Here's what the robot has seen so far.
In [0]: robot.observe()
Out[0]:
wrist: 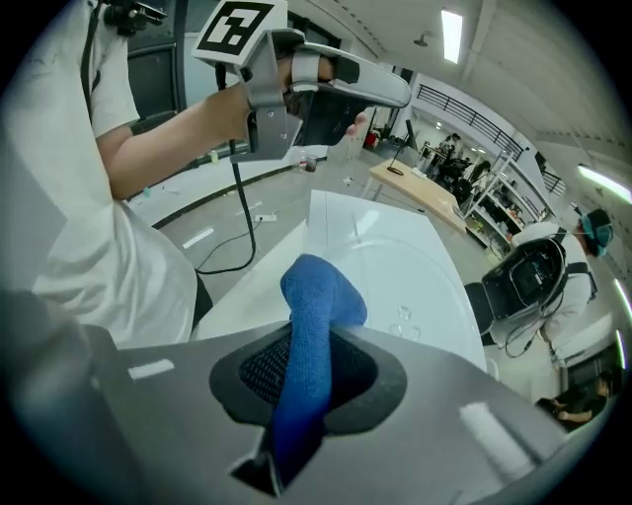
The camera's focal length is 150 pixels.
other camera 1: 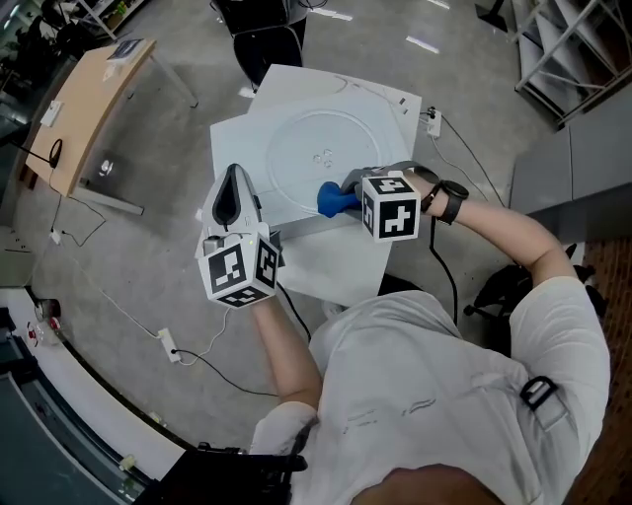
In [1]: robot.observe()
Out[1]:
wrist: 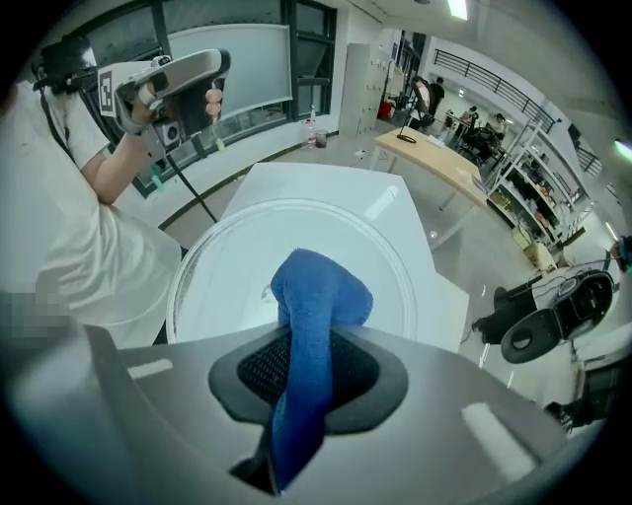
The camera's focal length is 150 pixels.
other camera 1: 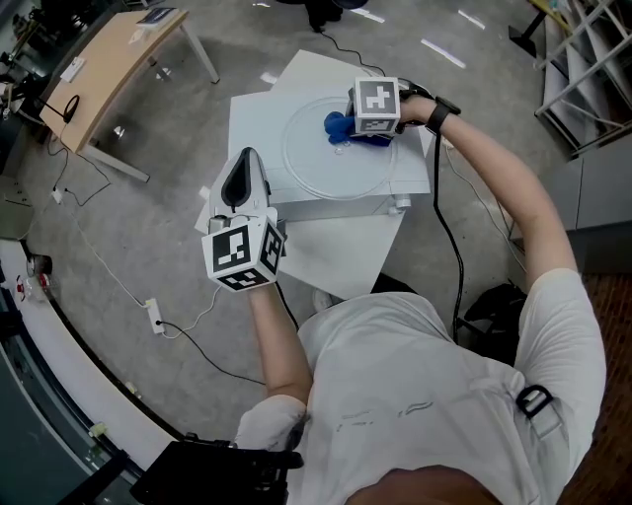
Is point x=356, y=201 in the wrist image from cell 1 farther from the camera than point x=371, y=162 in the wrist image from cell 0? no
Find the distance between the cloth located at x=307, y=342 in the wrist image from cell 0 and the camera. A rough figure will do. 7 centimeters
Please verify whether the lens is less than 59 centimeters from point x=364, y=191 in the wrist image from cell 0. no
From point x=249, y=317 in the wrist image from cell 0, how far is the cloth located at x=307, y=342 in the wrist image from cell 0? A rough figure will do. 36 centimeters
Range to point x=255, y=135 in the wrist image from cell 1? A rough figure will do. 174 centimeters
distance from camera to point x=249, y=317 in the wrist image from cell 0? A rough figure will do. 36 centimeters
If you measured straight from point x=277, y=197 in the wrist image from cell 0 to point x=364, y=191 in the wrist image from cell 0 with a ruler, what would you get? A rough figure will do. 114 centimeters
